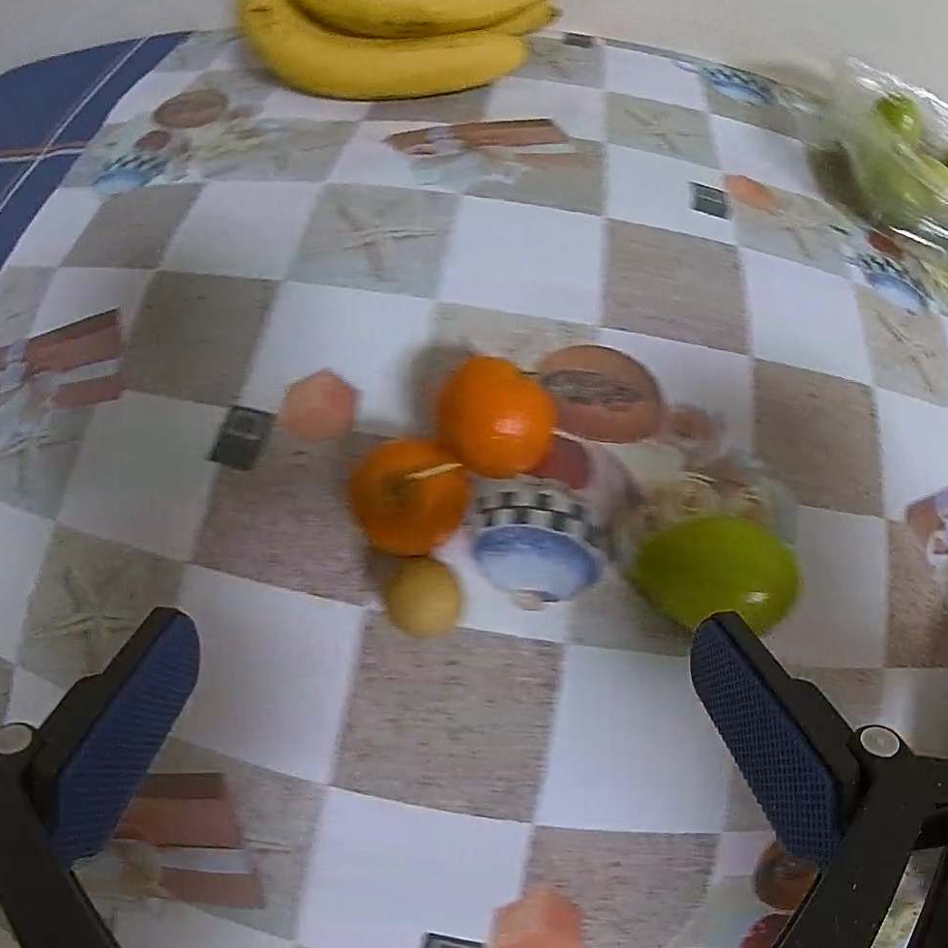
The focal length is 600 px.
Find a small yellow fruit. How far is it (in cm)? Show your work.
Pixel: (423, 595)
Edges: (421, 558), (426, 638)
Size in the image = √((426 - 421)² + (638 - 558)²) = 80 px
Actual size ≈ 2.4 cm
Depth = focal length · actual size / size in the image = 600 · 2.4 / 80 = 18.0 cm
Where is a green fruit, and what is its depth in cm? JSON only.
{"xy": [716, 571], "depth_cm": 16.1}
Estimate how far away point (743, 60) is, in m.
0.320
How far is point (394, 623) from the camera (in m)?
0.175
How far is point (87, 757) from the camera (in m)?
0.064
